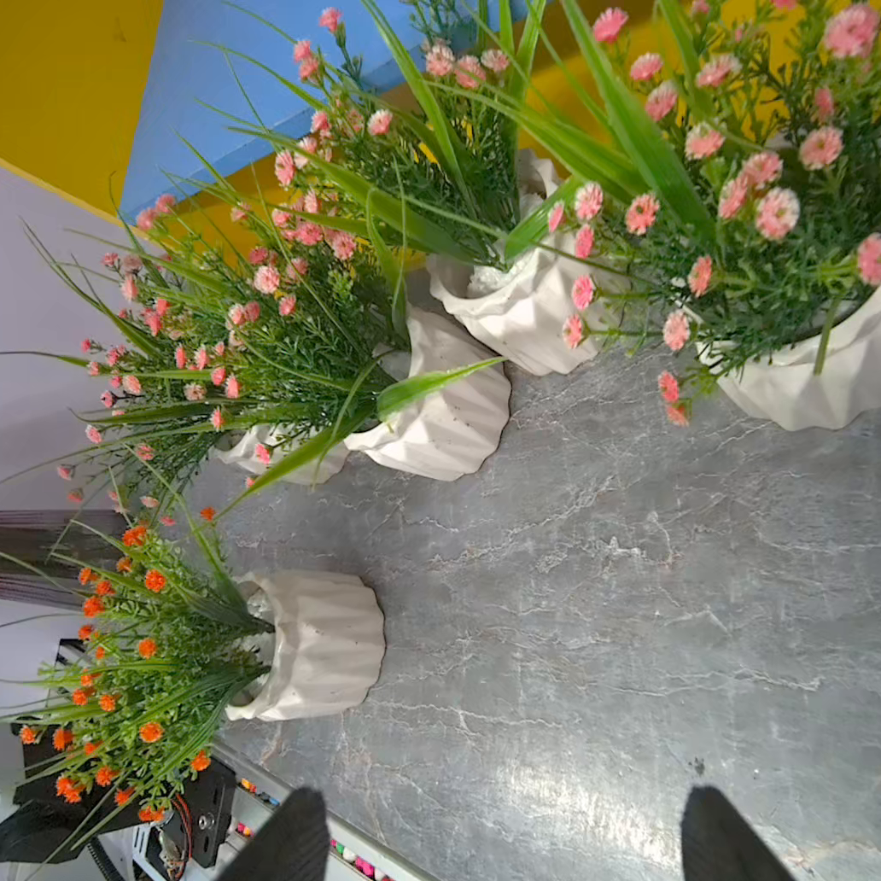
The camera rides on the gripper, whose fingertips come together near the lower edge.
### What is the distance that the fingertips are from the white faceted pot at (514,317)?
0.238 m

